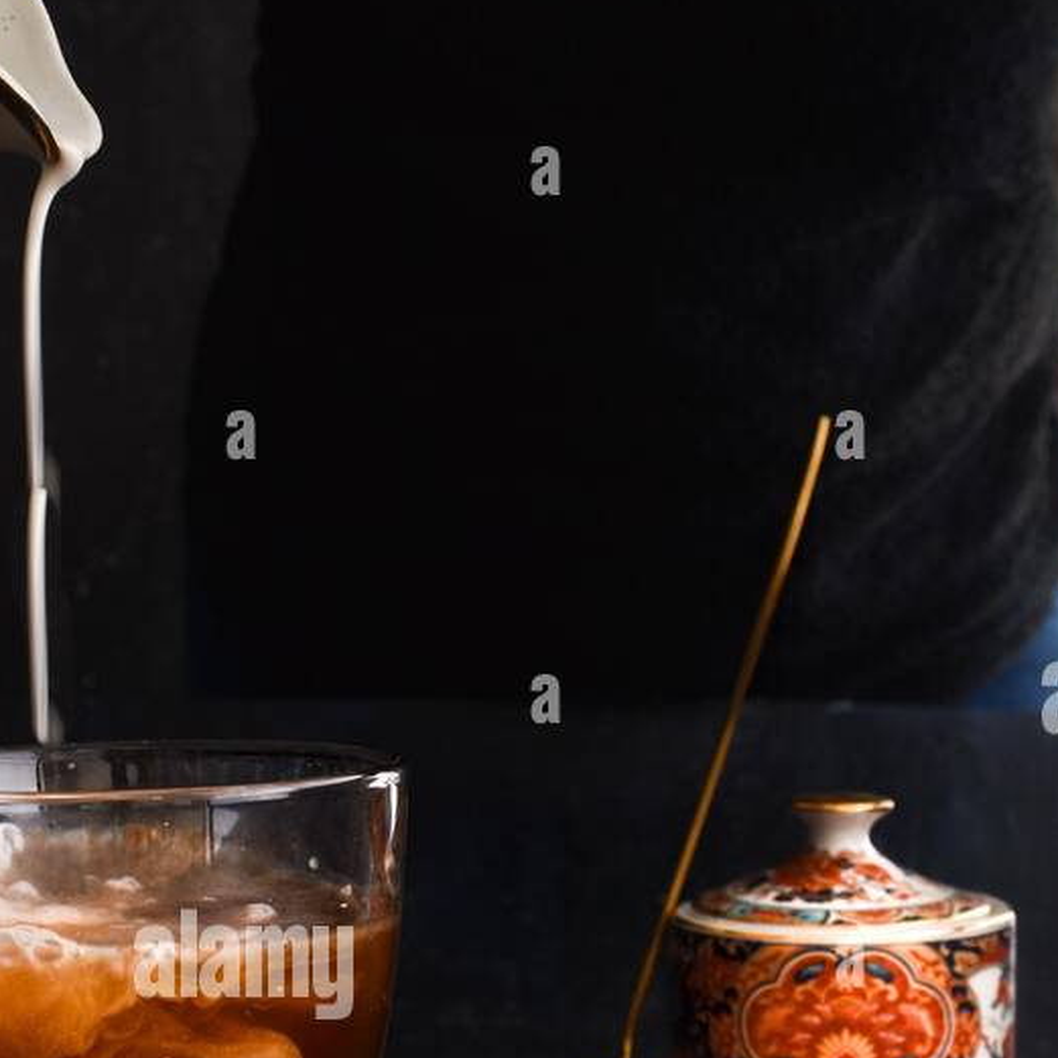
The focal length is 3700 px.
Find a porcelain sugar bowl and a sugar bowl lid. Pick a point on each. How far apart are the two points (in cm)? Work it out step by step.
Porcelain sugar bowl: at (843, 1028), depth ≈ 65.6 cm
Sugar bowl lid: at (839, 886), depth ≈ 67.0 cm
Gap in the image plane ≈ 2.6 cm
Depth gap = 67.0 - 65.6 = 1.4 cm
Total distance = sqrt(gap in the image plane^2 + depth gap^2) = sqrt(2.6^2 + 1.4^2) = 3.0 cm
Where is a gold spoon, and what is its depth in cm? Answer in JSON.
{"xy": [748, 669], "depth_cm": 68.0}
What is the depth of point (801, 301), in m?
0.846
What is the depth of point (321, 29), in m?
0.856
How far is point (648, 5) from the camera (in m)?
0.821
